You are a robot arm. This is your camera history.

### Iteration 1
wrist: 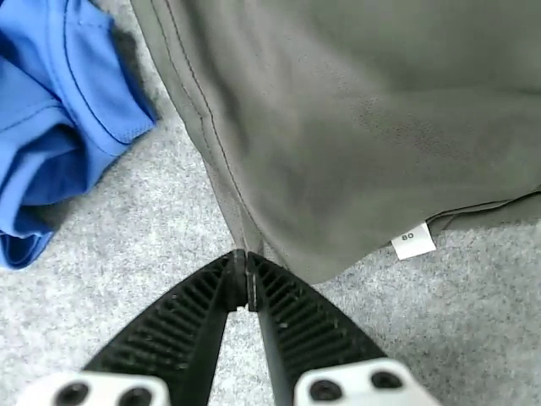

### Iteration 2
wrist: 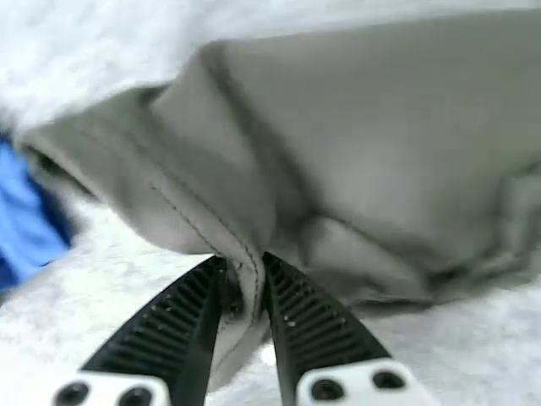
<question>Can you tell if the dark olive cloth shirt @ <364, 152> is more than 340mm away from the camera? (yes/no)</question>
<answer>No.</answer>
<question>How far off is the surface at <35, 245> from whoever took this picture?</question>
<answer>177mm.</answer>
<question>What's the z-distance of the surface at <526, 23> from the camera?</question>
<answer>152mm.</answer>
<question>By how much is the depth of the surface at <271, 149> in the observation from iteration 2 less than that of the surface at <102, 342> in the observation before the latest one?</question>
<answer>27mm.</answer>
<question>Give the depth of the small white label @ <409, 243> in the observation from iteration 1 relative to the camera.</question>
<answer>171mm.</answer>
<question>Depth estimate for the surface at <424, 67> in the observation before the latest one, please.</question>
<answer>154mm.</answer>
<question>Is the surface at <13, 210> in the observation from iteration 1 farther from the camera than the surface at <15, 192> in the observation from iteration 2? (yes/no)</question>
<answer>No.</answer>
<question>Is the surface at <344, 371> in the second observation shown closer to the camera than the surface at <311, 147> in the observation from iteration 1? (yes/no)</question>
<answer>Yes.</answer>
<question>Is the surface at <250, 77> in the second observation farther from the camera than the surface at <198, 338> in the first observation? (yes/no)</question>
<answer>Yes.</answer>
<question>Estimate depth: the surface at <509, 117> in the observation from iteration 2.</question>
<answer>156mm.</answer>
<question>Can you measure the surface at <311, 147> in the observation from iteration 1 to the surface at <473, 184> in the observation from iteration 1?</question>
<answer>67mm.</answer>
